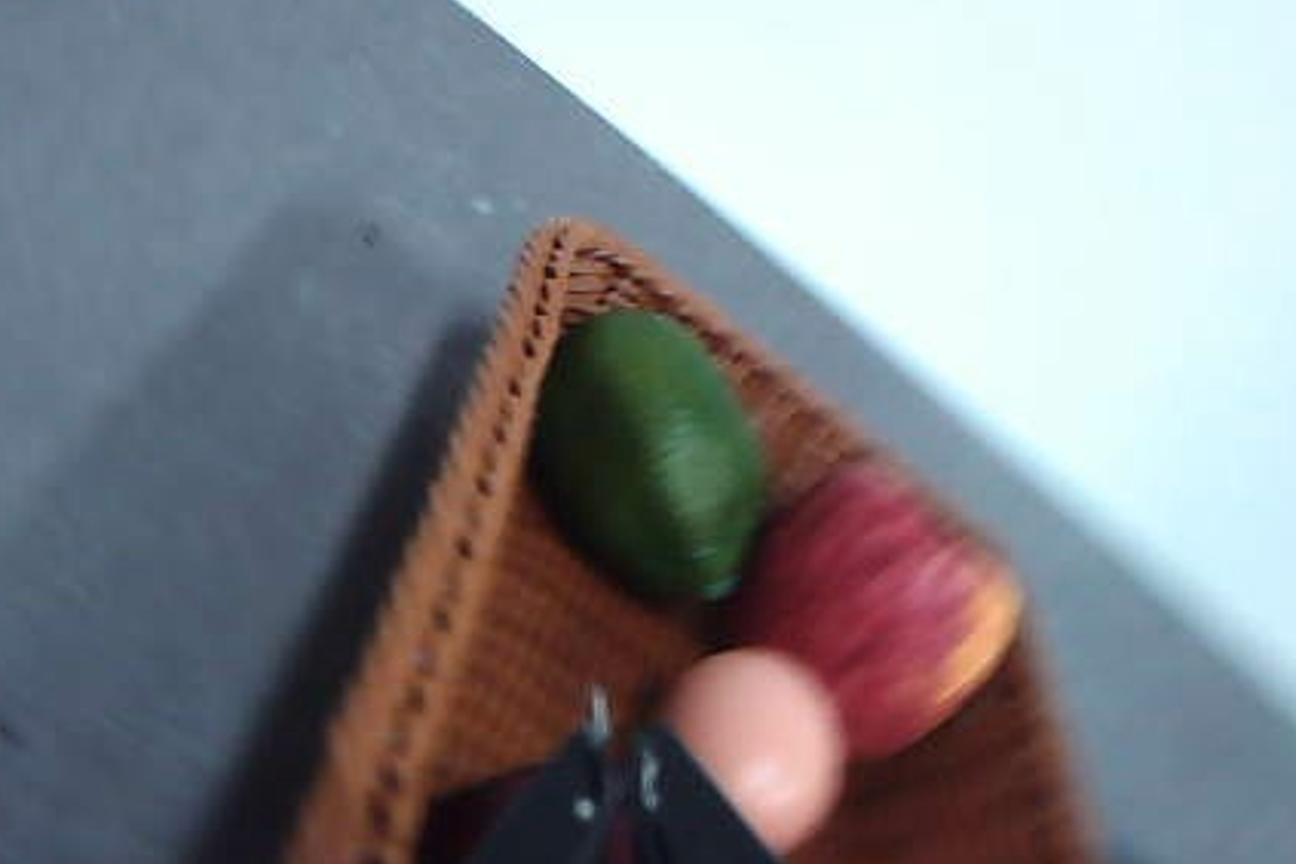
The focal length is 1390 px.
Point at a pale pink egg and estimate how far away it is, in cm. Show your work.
Pixel: (764, 742)
Edges: (705, 660), (831, 811)
Span in pixels = sqrt((831 - 705)^2 + (811 - 660)^2) = 197 px
Actual span: about 4.4 cm
Depth = focal length * actual span / span in pixels = 1390 * 4.4 / 197 = 31.0 cm
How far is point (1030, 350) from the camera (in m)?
0.78
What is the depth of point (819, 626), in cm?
36.2
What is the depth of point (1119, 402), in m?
0.79
